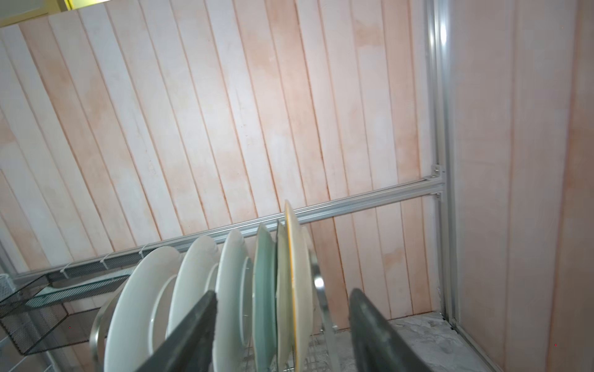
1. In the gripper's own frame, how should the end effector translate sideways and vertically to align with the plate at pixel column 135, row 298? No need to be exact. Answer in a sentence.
Move the gripper 17 centimetres to the left and 13 centimetres down.
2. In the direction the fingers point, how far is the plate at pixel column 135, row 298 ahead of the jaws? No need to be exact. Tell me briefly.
Approximately 9 centimetres.
